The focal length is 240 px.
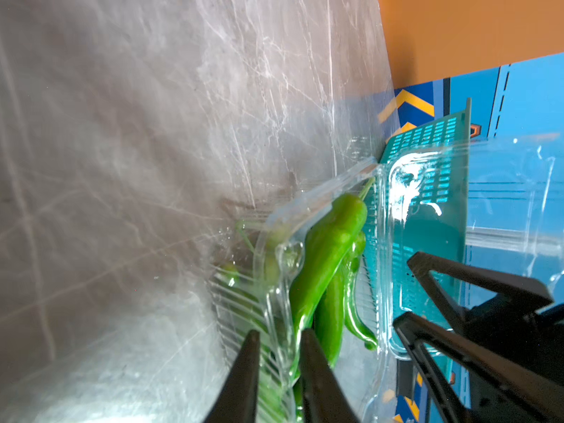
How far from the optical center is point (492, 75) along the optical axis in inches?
14.81

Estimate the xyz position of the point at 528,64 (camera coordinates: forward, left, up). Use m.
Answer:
(0.349, -0.368, 0.206)

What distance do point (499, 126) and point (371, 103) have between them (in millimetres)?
314

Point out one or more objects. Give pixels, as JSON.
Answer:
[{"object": "clamshell tray", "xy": [280, 226]}]

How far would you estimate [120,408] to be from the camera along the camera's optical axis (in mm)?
93

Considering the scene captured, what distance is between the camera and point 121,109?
8.6 cm

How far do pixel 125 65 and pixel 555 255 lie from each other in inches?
40.23

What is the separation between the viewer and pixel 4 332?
6.7 centimetres

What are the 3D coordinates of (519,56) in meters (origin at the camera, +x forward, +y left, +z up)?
(0.339, -0.346, 0.211)

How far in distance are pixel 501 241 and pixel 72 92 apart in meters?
0.988

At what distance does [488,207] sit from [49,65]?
0.855 m

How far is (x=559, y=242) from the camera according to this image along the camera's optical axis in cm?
65.2

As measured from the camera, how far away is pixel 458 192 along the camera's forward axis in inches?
9.38

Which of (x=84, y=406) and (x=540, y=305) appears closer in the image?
(x=84, y=406)

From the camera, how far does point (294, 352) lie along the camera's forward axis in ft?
0.366

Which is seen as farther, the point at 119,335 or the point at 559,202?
the point at 559,202

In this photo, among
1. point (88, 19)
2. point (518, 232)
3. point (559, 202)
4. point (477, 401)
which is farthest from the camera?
point (518, 232)

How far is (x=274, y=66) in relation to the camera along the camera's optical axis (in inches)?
5.99
